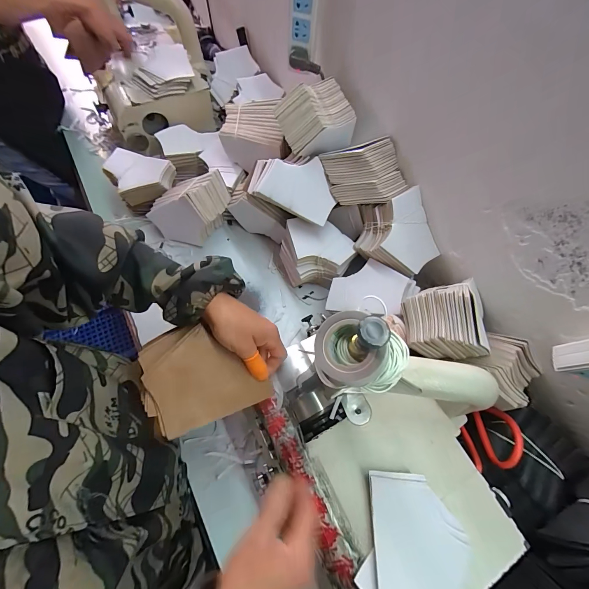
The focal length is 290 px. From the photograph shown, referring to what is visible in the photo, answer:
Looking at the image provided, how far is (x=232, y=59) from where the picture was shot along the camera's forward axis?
744 millimetres

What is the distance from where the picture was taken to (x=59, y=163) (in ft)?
2.485

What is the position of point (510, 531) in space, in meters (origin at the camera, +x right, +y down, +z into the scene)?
(0.256, 0.281, 0.344)

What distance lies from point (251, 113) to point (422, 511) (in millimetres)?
699

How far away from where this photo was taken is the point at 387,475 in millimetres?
347

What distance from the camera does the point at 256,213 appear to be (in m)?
0.652

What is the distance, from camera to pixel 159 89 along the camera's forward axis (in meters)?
0.643

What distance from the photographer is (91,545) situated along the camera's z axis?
9.43 inches

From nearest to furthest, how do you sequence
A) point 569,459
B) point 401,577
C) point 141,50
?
point 401,577, point 569,459, point 141,50

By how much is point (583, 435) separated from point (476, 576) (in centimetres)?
27.9

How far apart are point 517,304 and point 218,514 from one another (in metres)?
0.546

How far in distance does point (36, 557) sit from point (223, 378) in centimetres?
19.1

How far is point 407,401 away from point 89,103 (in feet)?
3.750

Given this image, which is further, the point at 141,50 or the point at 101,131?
the point at 101,131

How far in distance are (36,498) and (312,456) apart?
0.261 meters

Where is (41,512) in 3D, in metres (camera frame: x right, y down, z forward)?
(-0.176, 0.152, 0.210)

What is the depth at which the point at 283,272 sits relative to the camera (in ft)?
2.100

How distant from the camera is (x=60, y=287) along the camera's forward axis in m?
0.307

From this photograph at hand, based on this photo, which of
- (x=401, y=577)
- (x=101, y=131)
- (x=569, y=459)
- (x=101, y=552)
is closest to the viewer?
(x=101, y=552)

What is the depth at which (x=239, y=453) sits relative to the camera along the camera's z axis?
1.591ft

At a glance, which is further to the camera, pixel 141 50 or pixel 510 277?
pixel 141 50

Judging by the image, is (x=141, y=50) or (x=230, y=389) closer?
(x=230, y=389)

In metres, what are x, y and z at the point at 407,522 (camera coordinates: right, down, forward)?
(0.130, 0.261, 0.336)
